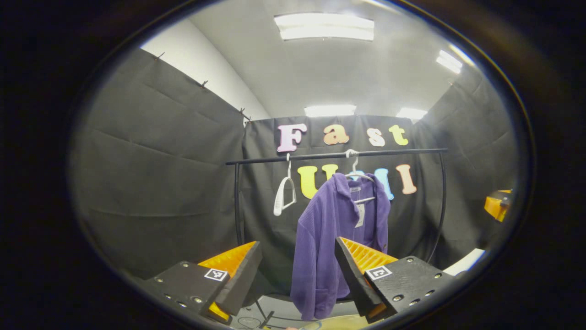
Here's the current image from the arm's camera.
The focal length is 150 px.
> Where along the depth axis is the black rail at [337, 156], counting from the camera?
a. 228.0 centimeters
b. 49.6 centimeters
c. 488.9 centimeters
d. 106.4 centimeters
b.
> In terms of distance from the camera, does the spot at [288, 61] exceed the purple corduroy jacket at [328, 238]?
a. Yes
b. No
a.
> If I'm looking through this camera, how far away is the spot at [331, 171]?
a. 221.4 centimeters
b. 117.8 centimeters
b.
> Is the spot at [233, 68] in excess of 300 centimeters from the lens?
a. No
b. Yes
a.
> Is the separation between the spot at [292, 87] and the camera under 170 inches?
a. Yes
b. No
a.
